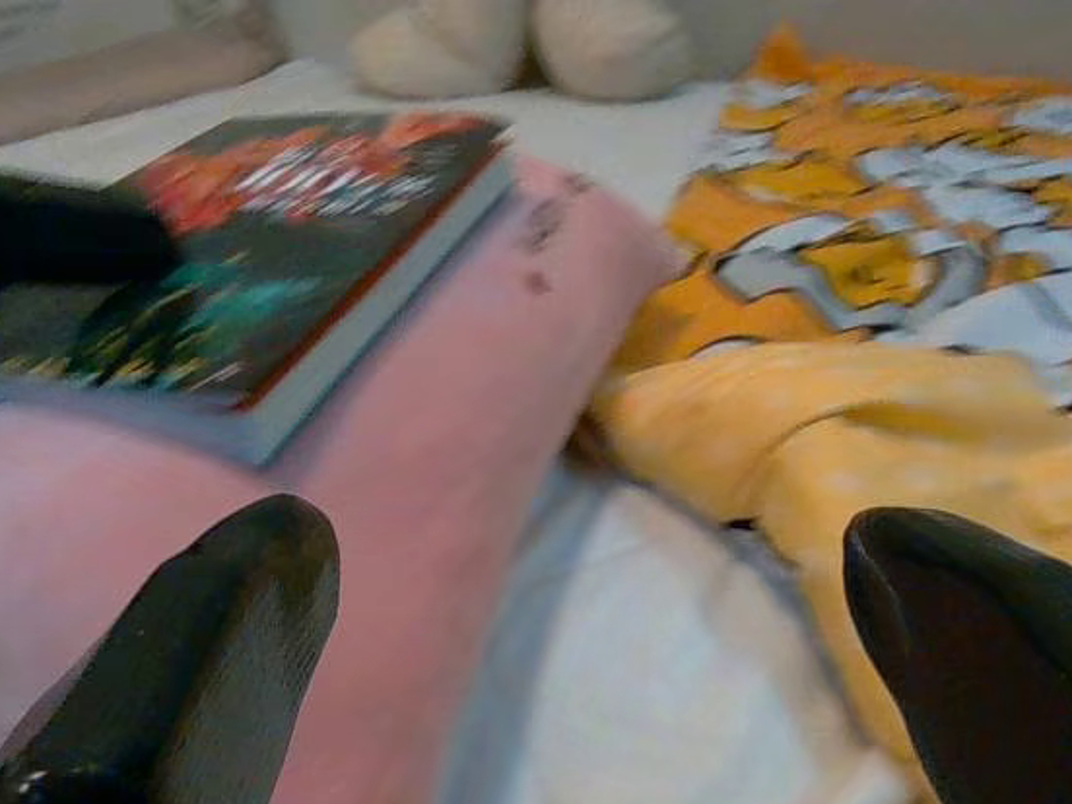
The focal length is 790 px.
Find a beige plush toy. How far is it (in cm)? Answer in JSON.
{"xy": [606, 49], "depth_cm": 97.8}
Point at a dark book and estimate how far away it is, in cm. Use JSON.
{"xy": [309, 224], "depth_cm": 26.2}
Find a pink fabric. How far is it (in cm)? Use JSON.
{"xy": [47, 513], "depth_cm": 18.3}
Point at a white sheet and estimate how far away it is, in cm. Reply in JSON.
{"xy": [663, 771], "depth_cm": 24.1}
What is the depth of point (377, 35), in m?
1.08
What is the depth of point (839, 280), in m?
0.50
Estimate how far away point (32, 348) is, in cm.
21.5
